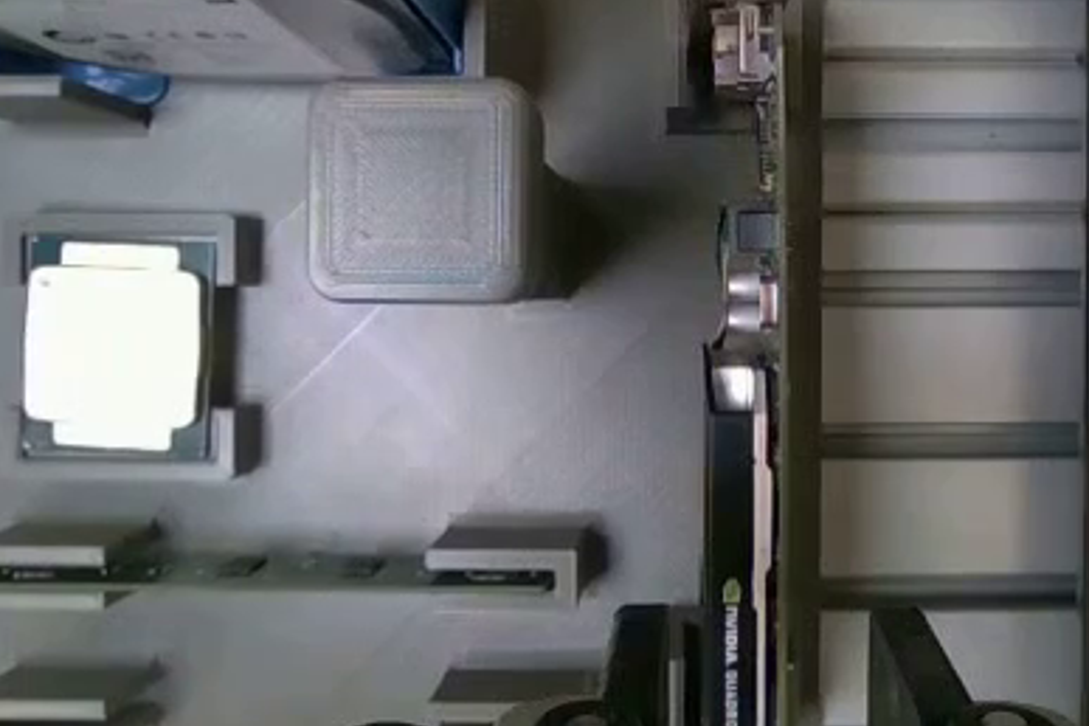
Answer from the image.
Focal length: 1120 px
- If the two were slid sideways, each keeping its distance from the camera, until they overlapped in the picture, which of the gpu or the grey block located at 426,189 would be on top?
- the grey block
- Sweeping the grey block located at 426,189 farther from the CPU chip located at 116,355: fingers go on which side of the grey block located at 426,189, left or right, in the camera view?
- left
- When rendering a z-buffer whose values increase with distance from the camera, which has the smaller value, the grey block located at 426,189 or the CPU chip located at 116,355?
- the grey block
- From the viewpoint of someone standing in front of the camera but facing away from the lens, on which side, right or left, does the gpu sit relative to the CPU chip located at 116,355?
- right
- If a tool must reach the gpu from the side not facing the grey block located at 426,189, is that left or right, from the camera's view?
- right
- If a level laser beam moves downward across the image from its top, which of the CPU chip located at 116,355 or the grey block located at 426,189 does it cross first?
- the grey block
